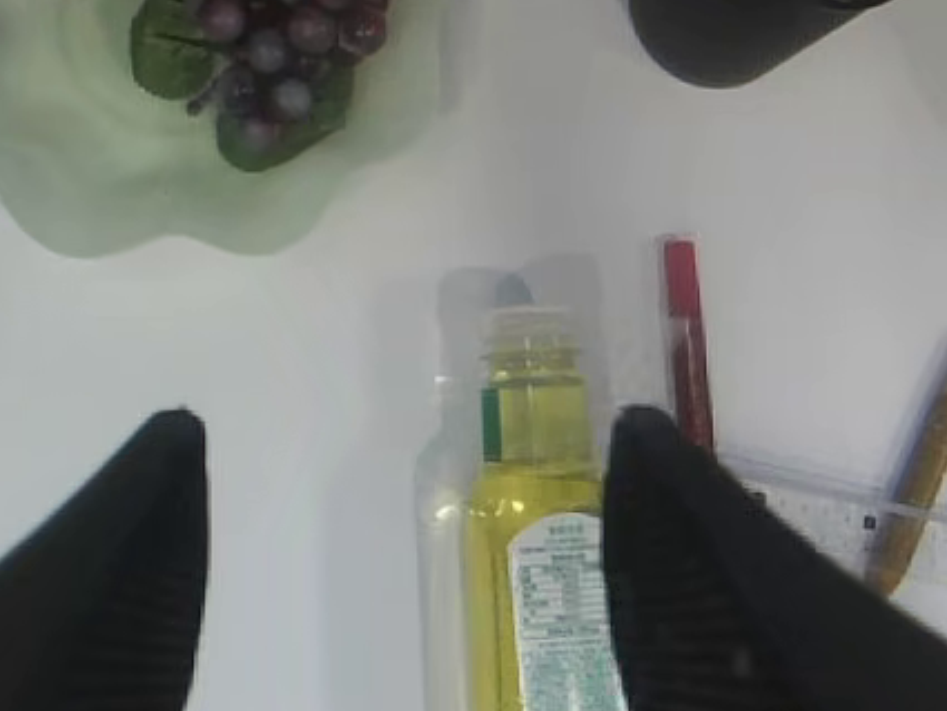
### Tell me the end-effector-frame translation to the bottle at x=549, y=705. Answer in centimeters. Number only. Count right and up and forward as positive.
+5.1, -22.6, +19.0

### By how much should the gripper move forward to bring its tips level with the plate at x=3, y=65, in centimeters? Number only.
33.0

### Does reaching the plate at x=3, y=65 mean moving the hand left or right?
left

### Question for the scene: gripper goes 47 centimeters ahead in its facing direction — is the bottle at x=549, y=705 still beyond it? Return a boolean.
False

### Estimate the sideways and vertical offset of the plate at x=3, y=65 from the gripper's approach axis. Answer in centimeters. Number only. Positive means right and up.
-16.0, -3.7

